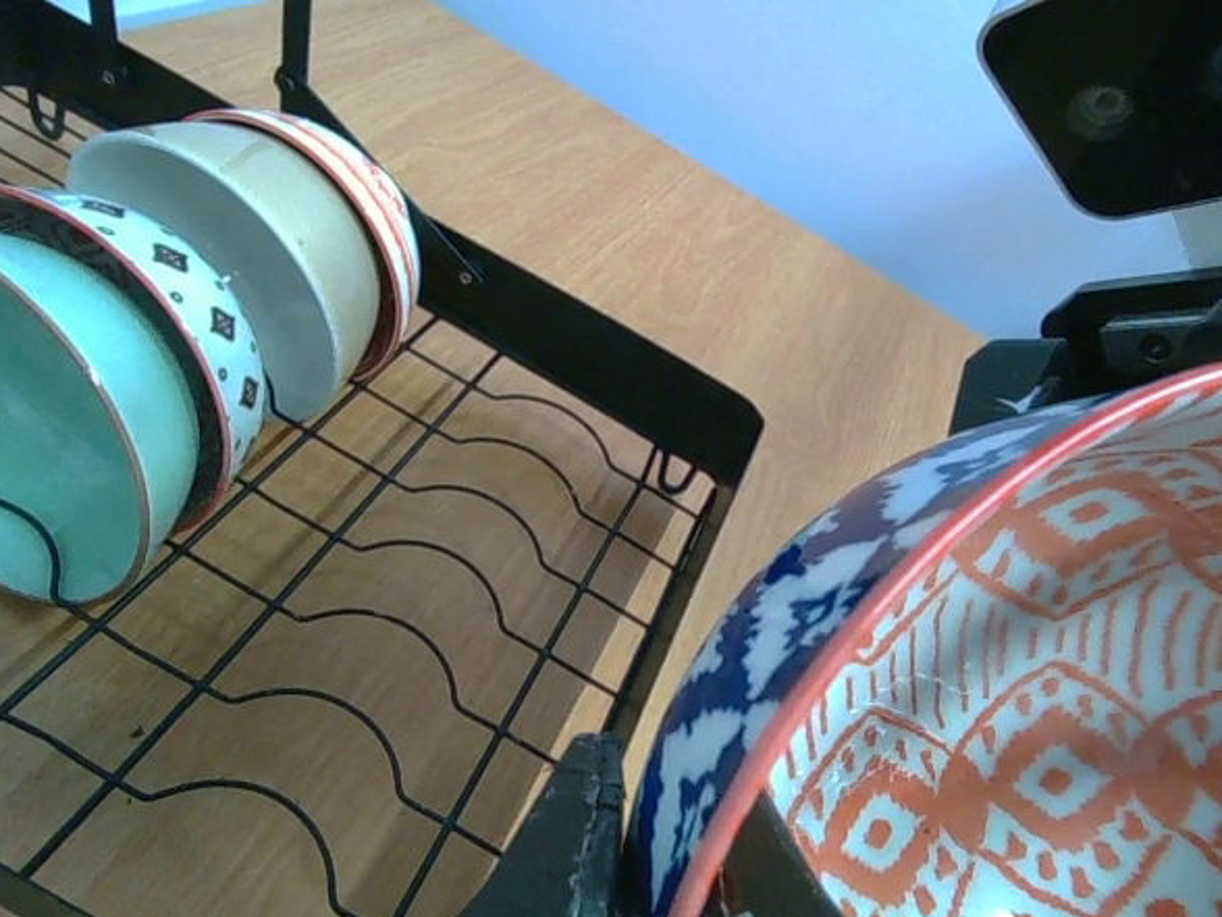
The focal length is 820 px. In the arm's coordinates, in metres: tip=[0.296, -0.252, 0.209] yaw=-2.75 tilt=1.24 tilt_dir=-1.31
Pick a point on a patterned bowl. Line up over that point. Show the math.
Patterned bowl: at (784, 639)
Going straight down, the gripper lands at: (655, 780)
Offset right in the picture ≈ -0.002 m
Offset up in the picture ≈ -0.003 m
Picture right, in the arm's axes = (cos(yaw), sin(yaw)) = (cos(-2.75), sin(-2.75)) = (-0.924, -0.382)
Picture up, in the arm's axes = (-sin(yaw), cos(yaw)) = (0.382, -0.924)
Move = offset right · picture right + offset up · picture up = -0.002 · (-0.924, -0.382) + (-0.003) · (0.382, -0.924) = (0.001, 0.004) m
Target = tip + move = (0.296, -0.252) + (0.001, 0.004) = (0.297, -0.248) m
Length of the move = √(0.001² + 0.004²) = 0.004 m
Lined up before moving (within 0.02 m)? 0.004 < 0.02, so yes
